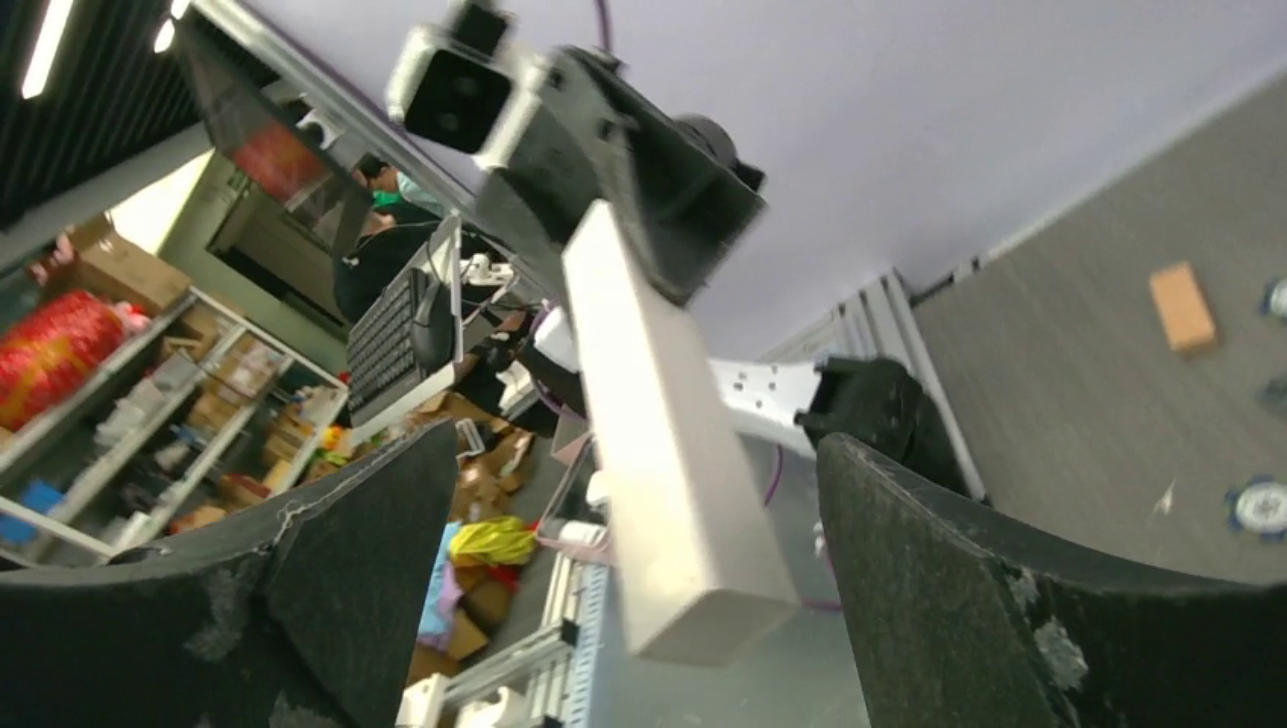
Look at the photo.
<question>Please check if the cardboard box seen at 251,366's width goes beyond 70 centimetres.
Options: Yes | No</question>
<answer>No</answer>
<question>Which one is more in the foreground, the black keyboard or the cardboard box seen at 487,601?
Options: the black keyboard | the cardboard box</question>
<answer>the black keyboard</answer>
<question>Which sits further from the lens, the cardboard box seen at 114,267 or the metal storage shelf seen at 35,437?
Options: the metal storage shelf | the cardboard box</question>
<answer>the cardboard box</answer>
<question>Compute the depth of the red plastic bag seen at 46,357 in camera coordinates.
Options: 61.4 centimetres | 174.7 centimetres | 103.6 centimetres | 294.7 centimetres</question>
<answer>294.7 centimetres</answer>
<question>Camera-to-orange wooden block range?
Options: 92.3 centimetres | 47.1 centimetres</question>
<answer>47.1 centimetres</answer>
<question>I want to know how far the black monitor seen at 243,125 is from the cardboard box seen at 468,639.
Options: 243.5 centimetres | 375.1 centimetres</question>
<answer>243.5 centimetres</answer>
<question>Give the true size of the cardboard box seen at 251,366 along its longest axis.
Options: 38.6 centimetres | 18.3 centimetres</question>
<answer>38.6 centimetres</answer>
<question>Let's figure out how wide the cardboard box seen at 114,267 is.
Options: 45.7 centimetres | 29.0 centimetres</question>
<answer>29.0 centimetres</answer>
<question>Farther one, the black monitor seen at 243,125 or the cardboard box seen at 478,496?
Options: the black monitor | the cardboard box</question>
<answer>the cardboard box</answer>
